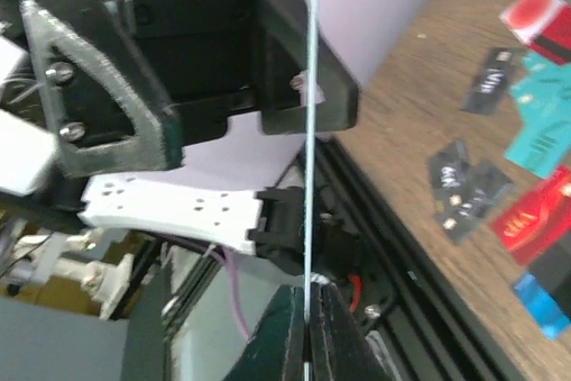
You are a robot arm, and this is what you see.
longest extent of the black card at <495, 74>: 0.082 meters
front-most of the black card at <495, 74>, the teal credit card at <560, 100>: The teal credit card
